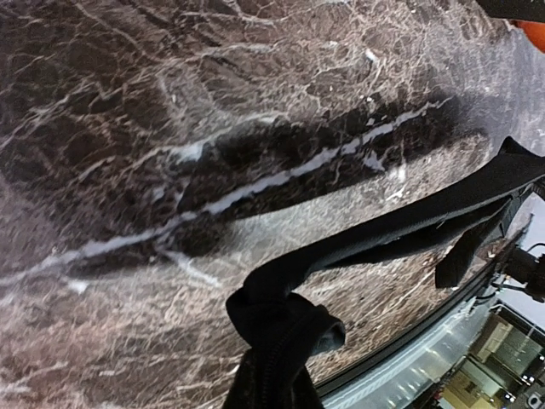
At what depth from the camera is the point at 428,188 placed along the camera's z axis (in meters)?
0.19

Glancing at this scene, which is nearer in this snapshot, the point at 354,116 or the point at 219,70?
the point at 219,70

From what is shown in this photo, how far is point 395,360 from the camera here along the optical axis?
1.021ft

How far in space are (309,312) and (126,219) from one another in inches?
2.88

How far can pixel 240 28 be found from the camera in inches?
3.58

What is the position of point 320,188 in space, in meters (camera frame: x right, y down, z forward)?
(0.026, -0.008, 0.138)

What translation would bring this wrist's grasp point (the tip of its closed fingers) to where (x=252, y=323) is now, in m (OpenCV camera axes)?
(-0.007, -0.014, 0.001)

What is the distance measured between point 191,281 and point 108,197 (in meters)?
0.05

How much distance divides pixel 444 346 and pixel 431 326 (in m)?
0.21

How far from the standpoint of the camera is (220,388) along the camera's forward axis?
169mm

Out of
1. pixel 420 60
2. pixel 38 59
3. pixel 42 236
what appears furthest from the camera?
pixel 420 60

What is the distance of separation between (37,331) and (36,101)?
99mm

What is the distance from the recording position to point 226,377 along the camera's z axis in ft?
0.55

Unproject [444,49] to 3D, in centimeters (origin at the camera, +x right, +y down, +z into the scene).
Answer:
(11.4, -9.9, 14.3)

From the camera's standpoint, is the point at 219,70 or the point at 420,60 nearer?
the point at 219,70

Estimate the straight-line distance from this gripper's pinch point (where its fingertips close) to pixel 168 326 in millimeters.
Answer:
61

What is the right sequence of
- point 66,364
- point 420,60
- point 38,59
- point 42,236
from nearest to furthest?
point 38,59, point 42,236, point 66,364, point 420,60

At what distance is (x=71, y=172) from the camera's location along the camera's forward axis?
84mm

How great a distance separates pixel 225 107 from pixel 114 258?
72 mm

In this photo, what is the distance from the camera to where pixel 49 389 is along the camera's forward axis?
108mm

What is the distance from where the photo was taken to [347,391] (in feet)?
0.91

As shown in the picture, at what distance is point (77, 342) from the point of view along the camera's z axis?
108mm

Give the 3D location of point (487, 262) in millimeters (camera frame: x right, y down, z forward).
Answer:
(373, 96, 386)

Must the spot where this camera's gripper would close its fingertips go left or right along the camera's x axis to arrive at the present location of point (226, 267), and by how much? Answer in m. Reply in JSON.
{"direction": "left", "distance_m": 0.020}

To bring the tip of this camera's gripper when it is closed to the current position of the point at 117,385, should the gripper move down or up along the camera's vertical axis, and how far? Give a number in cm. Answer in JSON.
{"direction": "down", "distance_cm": 4.7}

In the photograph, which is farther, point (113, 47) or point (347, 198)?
point (347, 198)

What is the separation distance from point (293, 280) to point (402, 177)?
10.8cm
